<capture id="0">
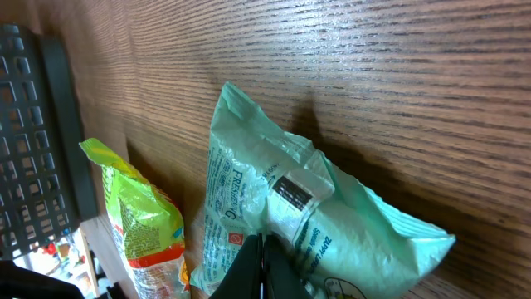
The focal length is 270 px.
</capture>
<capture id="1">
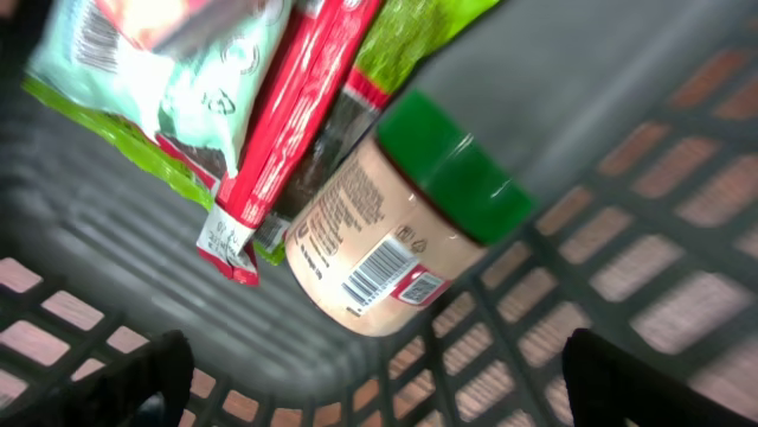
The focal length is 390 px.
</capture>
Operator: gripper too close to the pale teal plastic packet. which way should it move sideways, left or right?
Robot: Right.
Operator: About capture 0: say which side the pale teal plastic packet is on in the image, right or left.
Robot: Right.
